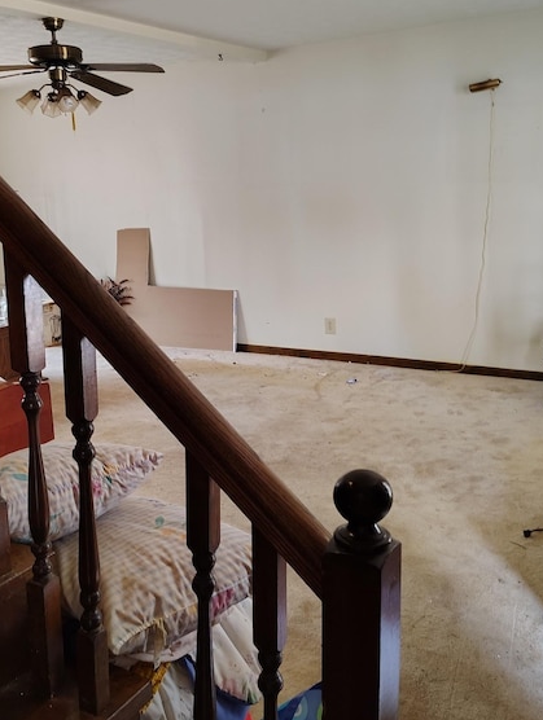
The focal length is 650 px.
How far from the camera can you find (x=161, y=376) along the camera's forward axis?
81 centimetres

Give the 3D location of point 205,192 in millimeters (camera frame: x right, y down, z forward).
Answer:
(-569, -1446, 5466)

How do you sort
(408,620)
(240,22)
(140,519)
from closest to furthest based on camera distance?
(140,519) → (408,620) → (240,22)

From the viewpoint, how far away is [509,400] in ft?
13.8

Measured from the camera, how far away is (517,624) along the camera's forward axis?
85.4 inches

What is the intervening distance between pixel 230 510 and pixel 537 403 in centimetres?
231

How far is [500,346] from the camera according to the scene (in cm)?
463

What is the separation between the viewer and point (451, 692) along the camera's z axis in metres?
1.89

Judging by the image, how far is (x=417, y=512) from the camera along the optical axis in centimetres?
285

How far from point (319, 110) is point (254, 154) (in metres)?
0.64

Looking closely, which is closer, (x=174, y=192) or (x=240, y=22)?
(x=240, y=22)

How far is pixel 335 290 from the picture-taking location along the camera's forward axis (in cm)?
512

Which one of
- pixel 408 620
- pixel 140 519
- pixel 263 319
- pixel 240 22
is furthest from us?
pixel 263 319

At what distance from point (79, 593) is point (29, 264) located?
21.7 inches

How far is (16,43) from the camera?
169 inches

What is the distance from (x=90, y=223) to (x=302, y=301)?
2.39m

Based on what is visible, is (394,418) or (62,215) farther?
(62,215)

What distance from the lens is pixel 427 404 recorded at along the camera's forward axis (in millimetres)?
4161

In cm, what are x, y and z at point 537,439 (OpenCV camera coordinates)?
(142, 42, 359)

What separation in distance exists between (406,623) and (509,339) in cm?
289

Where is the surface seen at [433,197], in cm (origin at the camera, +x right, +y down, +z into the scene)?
(114, -116, 459)

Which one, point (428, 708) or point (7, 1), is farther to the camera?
point (7, 1)

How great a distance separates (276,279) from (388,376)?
1256 millimetres
